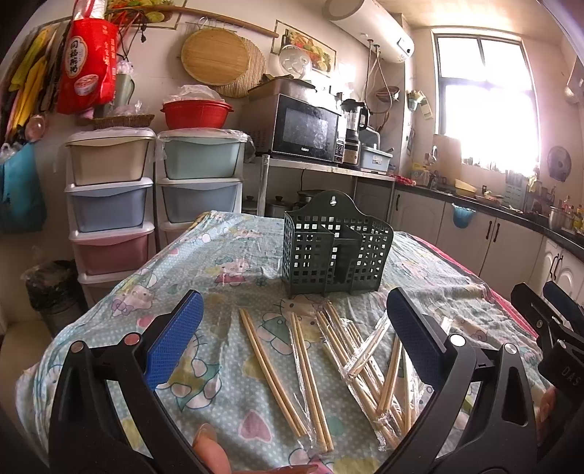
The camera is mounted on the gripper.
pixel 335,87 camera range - 1428 mm
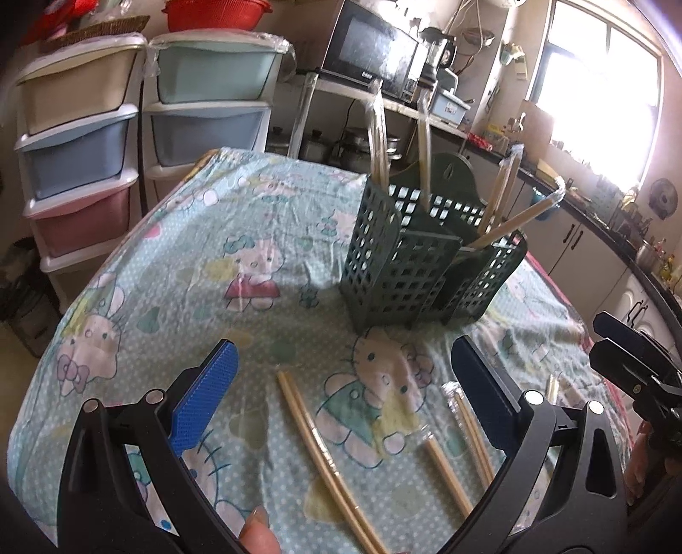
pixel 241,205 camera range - 356 mm
